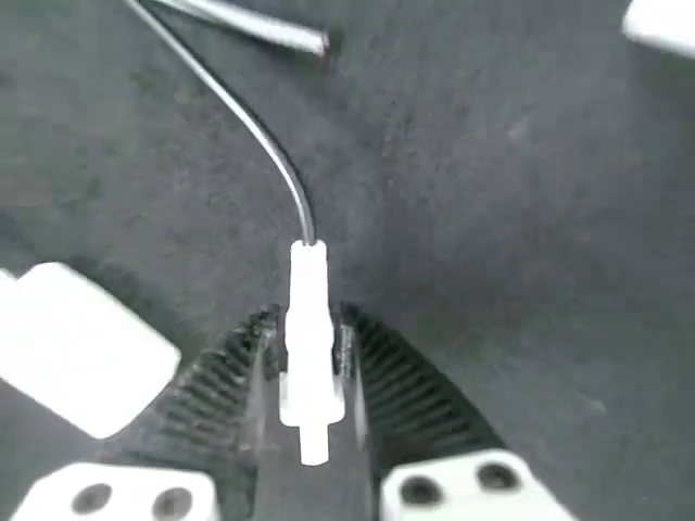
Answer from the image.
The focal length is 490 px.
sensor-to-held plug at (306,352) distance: 4.8 inches
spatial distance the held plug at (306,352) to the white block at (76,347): 2.8 inches
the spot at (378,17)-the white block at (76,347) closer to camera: the spot at (378,17)
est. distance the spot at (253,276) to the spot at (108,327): 1.7 inches
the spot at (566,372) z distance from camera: 6.4 inches
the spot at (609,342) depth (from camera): 6.2 inches
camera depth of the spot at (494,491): 3.0 inches
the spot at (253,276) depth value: 5.8 inches
